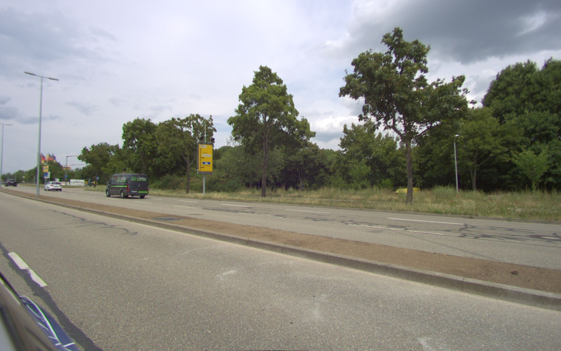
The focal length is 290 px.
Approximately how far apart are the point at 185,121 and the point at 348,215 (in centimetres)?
2207

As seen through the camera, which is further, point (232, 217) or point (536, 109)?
point (536, 109)

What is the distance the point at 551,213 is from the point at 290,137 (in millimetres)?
18550

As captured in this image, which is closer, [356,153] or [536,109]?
[536,109]

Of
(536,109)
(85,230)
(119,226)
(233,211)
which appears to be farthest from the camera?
(536,109)

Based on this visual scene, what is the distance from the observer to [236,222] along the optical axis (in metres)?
11.4

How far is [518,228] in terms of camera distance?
10762 mm

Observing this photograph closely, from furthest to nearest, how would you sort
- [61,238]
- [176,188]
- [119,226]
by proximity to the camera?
[176,188]
[119,226]
[61,238]

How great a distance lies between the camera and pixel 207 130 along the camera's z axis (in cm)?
3261

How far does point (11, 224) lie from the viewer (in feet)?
37.0

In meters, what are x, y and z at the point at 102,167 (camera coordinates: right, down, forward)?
(-35.28, -1.37, 59.26)

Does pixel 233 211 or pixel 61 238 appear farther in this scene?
pixel 233 211

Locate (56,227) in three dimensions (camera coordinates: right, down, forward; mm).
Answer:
(-7740, 1815, 10283)

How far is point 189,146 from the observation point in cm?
3145

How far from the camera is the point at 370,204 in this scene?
1948 centimetres

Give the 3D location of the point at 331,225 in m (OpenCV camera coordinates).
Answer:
(2.04, 1.84, 10.77)

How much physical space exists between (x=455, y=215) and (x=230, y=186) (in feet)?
88.9

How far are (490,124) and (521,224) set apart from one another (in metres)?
21.6

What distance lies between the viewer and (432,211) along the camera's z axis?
1526cm

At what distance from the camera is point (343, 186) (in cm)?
5066

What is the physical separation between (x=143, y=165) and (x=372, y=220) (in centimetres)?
3700

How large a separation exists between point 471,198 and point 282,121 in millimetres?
14318

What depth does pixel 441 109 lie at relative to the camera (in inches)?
596
